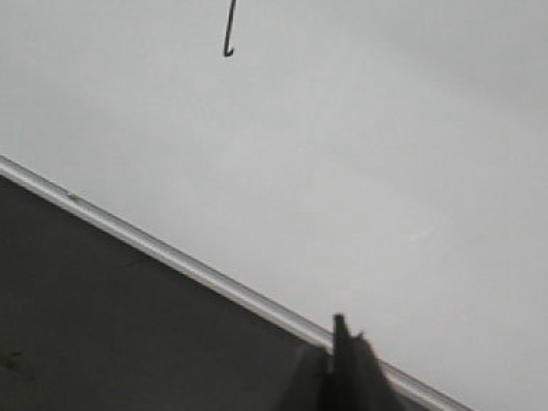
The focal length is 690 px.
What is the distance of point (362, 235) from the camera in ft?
1.445

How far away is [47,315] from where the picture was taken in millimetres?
1167

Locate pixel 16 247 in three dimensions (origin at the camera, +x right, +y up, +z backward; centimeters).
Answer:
(-43.2, -7.2, -121.5)

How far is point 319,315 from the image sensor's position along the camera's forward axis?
48.3cm

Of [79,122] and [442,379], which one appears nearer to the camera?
[442,379]

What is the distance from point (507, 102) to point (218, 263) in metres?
0.240

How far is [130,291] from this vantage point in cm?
117.7

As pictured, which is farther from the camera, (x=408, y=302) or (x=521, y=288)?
(x=408, y=302)

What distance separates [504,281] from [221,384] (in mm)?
771

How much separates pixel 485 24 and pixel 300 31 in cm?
10.8

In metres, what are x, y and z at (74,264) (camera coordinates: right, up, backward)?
(-0.333, -0.100, -1.200)

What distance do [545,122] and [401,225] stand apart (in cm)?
10.9

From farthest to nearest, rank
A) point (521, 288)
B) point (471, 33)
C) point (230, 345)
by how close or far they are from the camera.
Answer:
point (230, 345) → point (521, 288) → point (471, 33)

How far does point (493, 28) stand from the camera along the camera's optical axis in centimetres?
34.9

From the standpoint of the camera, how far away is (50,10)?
48.0 centimetres

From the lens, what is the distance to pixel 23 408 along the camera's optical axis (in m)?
1.106

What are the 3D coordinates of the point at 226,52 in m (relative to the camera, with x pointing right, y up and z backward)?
(-0.029, 0.094, -0.433)

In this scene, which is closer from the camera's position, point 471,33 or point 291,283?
point 471,33

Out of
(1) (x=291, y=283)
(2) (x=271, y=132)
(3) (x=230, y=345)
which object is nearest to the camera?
(2) (x=271, y=132)

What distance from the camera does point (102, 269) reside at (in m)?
1.194

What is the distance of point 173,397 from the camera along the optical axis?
1.102m

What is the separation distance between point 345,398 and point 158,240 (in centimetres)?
44.1

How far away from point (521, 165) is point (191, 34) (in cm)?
21.7
